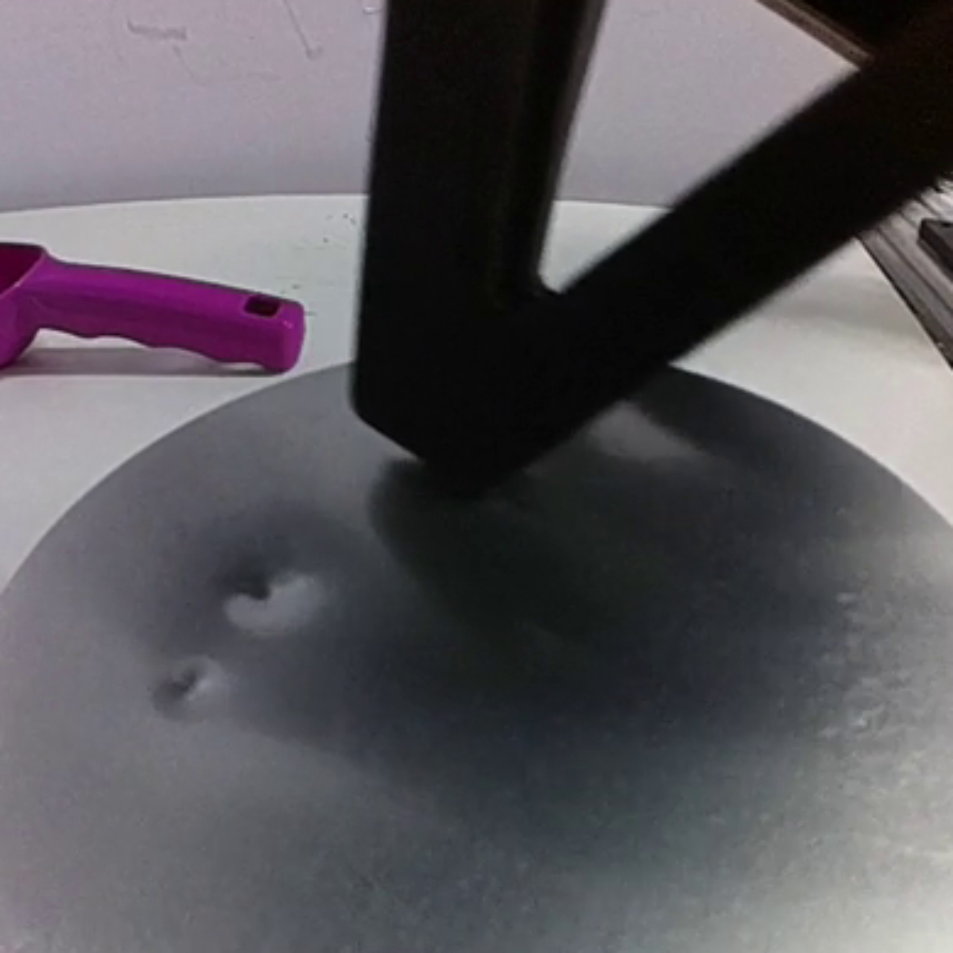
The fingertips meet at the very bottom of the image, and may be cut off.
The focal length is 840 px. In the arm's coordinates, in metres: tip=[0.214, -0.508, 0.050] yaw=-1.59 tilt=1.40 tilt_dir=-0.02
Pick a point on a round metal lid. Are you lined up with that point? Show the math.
Round metal lid: pixel (633, 772)
Where the gripper would land if lowered vertically: (483, 929)
Error right in the picture: about 0.010 m
Error up in the picture: about -0.017 m, ignoring height (the point only appears above the landing spot because of the viewpoint)
Picture right, in the arm's axes = (cos(yaw), sin(yaw)) = (cos(-1.59), sin(-1.59)) = (-0.019, -1.000)
Picture up, in the arm's axes = (-sin(yaw), cos(yaw)) = (1.000, -0.019)
Move = error right * picture right + error up * picture up = 0.010 * (-0.019, -1.000) + (-0.017) * (1.000, -0.019) = (-0.017, -0.010) m
New position = tip + move = (0.214, -0.508) + (-0.017, -0.010) = (0.197, -0.518) m
Distance to move = sqrt((-0.017)^2 + (-0.010)^2) = 0.01972 m
Lined up (within 0.02 m)? 0.01972 < 0.02, so yes
